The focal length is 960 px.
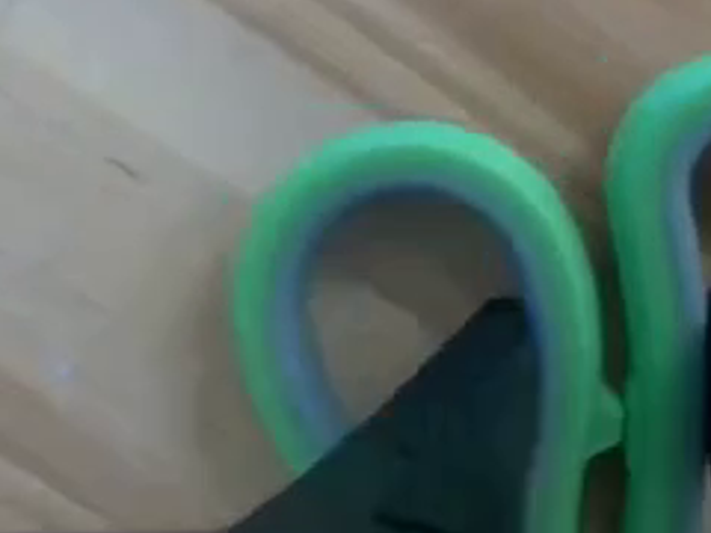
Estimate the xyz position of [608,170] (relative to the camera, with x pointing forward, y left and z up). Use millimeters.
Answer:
(103, -28, 11)

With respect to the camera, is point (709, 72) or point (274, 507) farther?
point (709, 72)

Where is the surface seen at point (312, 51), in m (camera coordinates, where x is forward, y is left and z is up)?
(0.111, 0.005, 0.025)

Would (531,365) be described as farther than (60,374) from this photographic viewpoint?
No

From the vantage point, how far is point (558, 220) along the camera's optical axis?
10.3 centimetres

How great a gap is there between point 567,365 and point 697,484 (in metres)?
0.021

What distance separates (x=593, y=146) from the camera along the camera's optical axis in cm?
10.6

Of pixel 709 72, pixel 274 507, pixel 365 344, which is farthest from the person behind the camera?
pixel 365 344

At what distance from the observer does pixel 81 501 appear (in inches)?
5.05

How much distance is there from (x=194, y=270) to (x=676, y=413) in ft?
0.192

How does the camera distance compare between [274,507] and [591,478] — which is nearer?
[274,507]

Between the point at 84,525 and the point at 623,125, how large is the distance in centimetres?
8.2

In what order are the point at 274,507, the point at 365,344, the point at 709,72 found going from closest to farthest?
the point at 274,507 → the point at 709,72 → the point at 365,344

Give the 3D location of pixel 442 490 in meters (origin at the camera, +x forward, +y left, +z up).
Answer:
(0.065, -0.006, -0.015)

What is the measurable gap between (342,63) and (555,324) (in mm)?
38

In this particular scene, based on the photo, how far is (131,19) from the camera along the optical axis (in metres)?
0.115

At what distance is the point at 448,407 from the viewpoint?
77 mm

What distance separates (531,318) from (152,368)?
0.047 metres

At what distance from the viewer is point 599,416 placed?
107mm

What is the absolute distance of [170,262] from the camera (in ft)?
0.394

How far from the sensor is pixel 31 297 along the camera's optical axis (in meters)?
0.125

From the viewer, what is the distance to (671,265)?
0.329 ft
